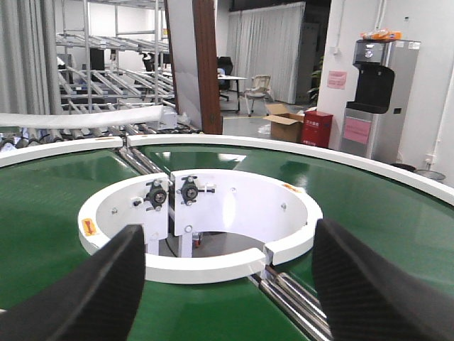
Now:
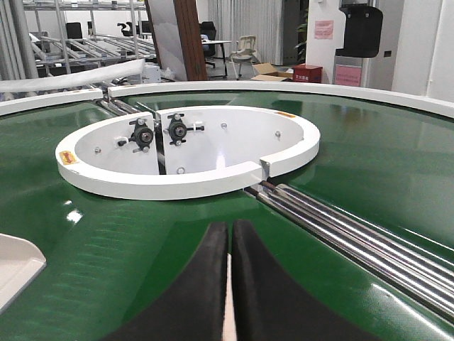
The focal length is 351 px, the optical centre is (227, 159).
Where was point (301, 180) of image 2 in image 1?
[301, 266]
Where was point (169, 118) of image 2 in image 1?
[182, 179]
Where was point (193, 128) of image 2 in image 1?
[204, 191]
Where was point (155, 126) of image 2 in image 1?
[169, 185]
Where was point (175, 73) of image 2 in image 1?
[191, 119]
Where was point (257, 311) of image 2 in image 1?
on the gripper
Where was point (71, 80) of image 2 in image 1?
[93, 121]
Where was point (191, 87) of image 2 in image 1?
[205, 140]
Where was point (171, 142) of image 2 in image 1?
[182, 202]
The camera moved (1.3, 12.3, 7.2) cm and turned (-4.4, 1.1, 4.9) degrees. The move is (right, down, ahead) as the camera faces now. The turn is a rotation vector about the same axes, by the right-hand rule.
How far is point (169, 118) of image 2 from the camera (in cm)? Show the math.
In image 1: (182, 179)
Lens distortion: small
Corrected for the turn = (182, 179) rotated by (4.4, -1.1, -4.9) degrees = (176, 156)
Shift in y = 156 − 118 = 38 px
Pixels from centre = 156 − 159 = -3 px
Depth = (focal length × move down − pixels from centre × move ahead) ÷ shift = (351 × 12.3 − (-3) × 7.2) ÷ 38 = (4317.3 − (-21.6)) ÷ 38 = 4338.9 ÷ 38 = 114.2 cm
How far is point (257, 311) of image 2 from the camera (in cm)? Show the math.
In image 1: it moves with the camera, so can't triangulate
Depth ≈ 6.8 cm
